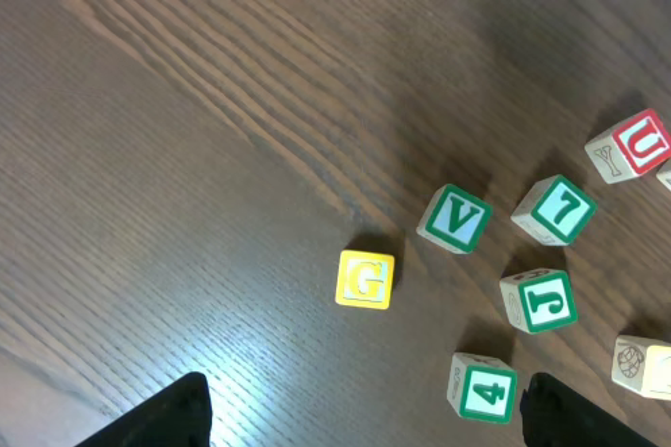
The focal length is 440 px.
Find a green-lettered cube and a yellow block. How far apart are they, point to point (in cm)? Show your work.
Green-lettered cube: pixel (536, 289), depth ~ 24.7 cm
Yellow block: pixel (365, 278), depth ~ 24.3 cm
Offset across the image ~ 9.7 cm
Depth offset = 24.7 - 24.3 = 0.4 cm
Distance = sqrt(offset across the image**2 + depth offset**2) = sqrt(9.7**2 + 0.4**2) = 9.7 cm
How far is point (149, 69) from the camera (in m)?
0.27
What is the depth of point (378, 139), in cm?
27.6
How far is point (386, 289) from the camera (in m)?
0.24
